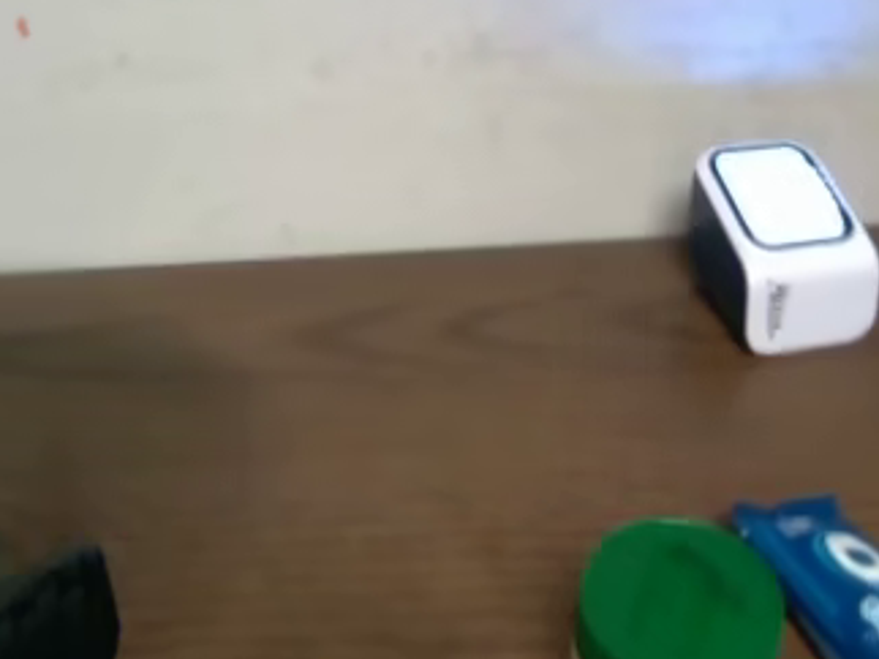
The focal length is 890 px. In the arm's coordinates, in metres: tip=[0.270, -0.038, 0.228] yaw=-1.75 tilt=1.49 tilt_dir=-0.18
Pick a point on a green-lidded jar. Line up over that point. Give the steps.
Green-lidded jar: at (678, 635)
Where the gripper would land: below the image
Gap right in the image ≈ 0.051 m
Gap up in the image ≈ 0.116 m
Image right, in the arm's axes = (cos(yaw), sin(yaw)) = (cos(-1.75), sin(-1.75)) = (-0.178, -0.984)
Image up, in the arm's axes = (-sin(yaw), cos(yaw)) = (0.984, -0.178)
Move = gap right · image right + gap up · image up = 0.051 · (-0.178, -0.984) + 0.116 · (0.984, -0.178) = (0.105, -0.071) m
New position = tip + move = (0.270, -0.038) + (0.105, -0.071) = (0.375, -0.109) m
Distance to move = √(0.105² + (-0.071)²) = 0.127 m
Lined up before the move (within 0.02 m)? 0.127 ≥ 0.02, so no
